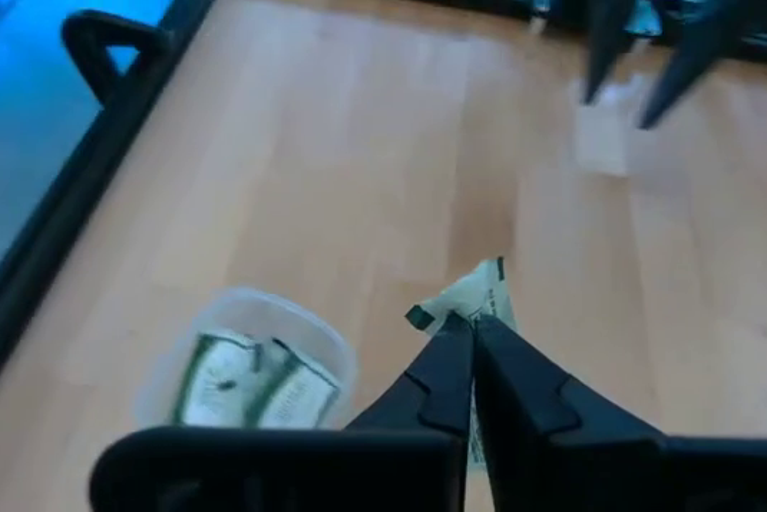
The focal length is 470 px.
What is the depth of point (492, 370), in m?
0.079
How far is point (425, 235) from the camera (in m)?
0.328
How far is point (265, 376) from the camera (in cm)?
21.5
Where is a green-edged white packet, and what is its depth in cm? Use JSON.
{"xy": [255, 385], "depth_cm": 21.2}
